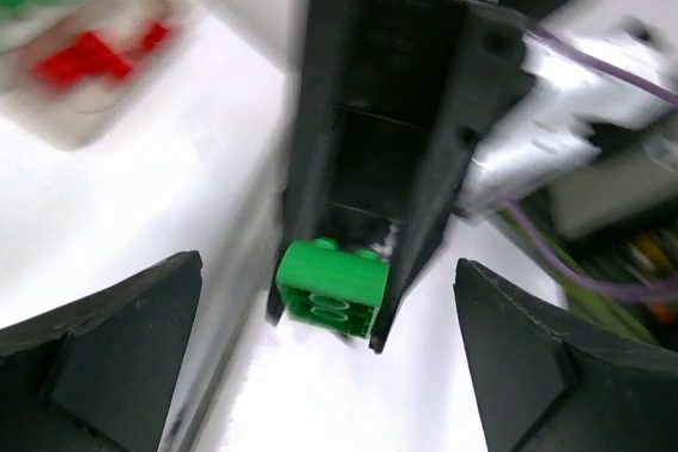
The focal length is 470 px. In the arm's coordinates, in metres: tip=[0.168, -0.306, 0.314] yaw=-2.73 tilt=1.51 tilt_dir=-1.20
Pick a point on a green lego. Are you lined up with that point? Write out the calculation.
Green lego: pixel (333, 288)
Spot straight below the gripper: (313, 273)
Gap right in the picture ≈ 0.006 m
Gap up in the picture ≈ -0.005 m
Picture right, in the arm's axes = (cos(yaw), sin(yaw)) = (cos(-2.73), sin(-2.73)) = (-0.916, -0.400)
Picture up, in the arm's axes = (-sin(yaw), cos(yaw)) = (0.400, -0.916)
Move = gap right × picture right + gap up × picture up = 0.006 × (-0.916, -0.400) + (-0.005) × (0.400, -0.916) = (-0.007, 0.002) m
Goal = tip + move = (0.168, -0.306) + (-0.007, 0.002) = (0.161, -0.304) m
Length of the move = √((-0.007)² + 0.002²) = 0.007 m
Lined up (within 0.02 m)? 0.007 < 0.02, so yes
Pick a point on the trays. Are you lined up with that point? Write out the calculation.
Trays: pixel (68, 102)
Spot straight below the gripper: (313, 273)
Gap right in the picture ≈ -0.095 m
Gap up in the picture ≈ 0.266 m
Picture right, in the arm's axes = (cos(yaw), sin(yaw)) = (cos(-2.73), sin(-2.73)) = (-0.916, -0.400)
Picture up, in the arm's axes = (-sin(yaw), cos(yaw)) = (0.400, -0.916)
Move = gap right × picture right + gap up × picture up = -0.095 × (-0.916, -0.400) + 0.266 × (0.400, -0.916) = (0.193, -0.206) m
Goal = tip + move = (0.168, -0.306) + (0.193, -0.206) = (0.361, -0.512) m
Length of the move = √(0.193² + (-0.206)²) = 0.282 m
Lined up (within 0.02 m)? 0.282 ≥ 0.02, so no
